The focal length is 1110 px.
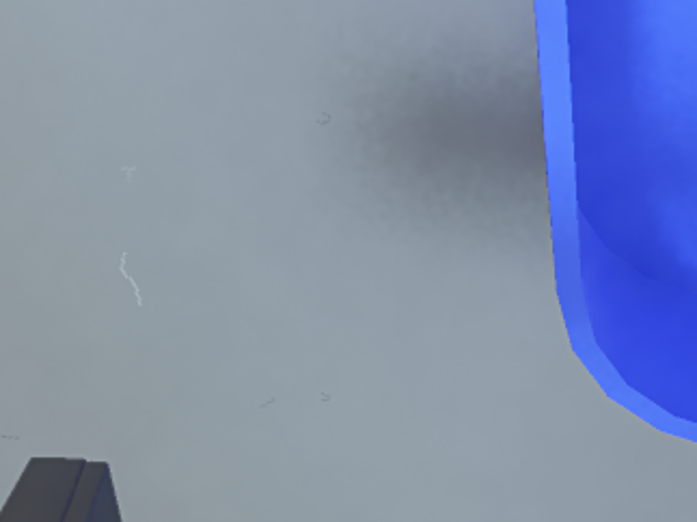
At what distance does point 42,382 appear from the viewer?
8.99 inches

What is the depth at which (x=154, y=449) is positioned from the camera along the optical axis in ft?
0.776

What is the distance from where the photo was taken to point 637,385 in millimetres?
165

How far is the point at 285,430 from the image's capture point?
0.753 feet

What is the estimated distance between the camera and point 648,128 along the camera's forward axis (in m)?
0.177
